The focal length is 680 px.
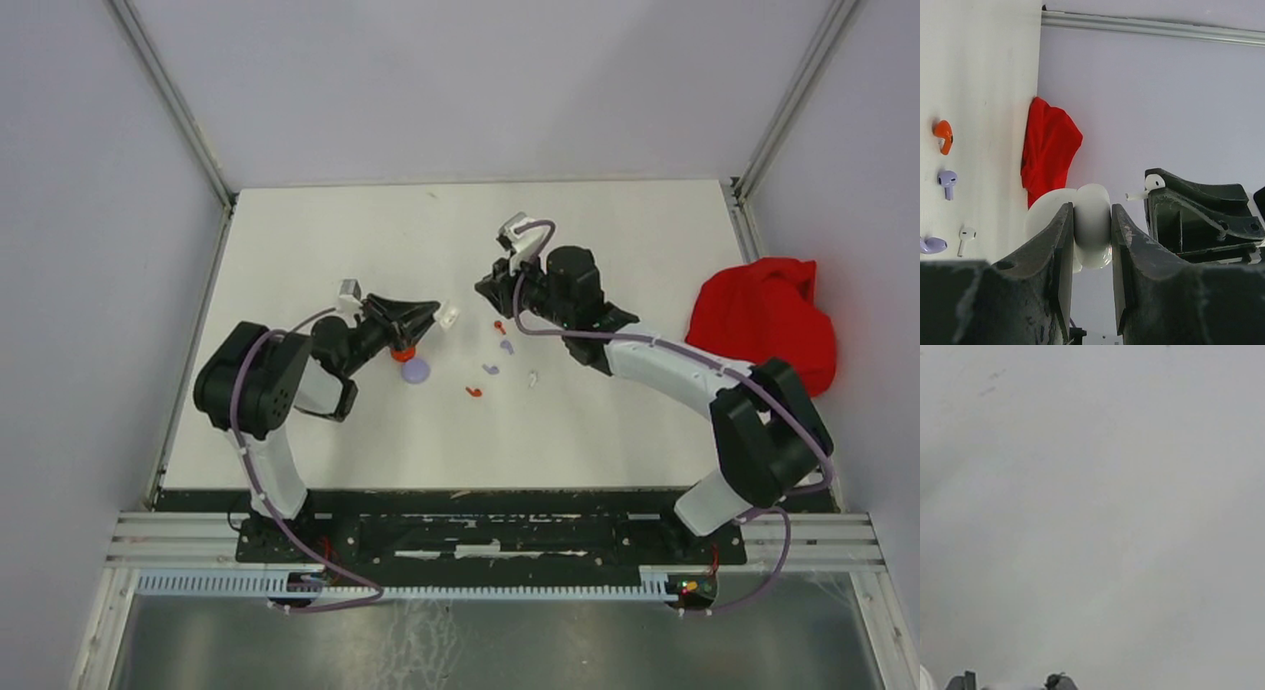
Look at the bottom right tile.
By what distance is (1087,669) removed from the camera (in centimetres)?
33.8

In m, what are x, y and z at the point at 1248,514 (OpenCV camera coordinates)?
(0.086, -0.001, 0.390)

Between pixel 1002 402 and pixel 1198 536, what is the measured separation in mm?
151

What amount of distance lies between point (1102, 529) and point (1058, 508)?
0.029 metres

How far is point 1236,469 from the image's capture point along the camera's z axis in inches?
16.02

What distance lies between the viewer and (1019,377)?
447mm

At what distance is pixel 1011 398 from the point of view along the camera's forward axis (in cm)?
43.8

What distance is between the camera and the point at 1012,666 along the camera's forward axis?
33.9cm

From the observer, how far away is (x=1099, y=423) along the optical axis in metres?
0.426

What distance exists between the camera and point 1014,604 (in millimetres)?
358

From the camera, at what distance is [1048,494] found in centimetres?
39.7

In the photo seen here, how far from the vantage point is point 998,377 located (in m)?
0.447

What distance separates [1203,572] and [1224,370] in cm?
14.7

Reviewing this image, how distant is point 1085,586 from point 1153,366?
163 millimetres

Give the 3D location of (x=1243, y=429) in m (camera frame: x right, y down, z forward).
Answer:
(0.088, -0.051, 0.423)

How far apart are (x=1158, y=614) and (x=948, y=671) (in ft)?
0.370

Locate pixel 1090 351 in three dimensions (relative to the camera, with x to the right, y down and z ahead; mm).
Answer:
(-2, -107, 460)

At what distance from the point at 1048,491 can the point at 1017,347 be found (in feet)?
0.386
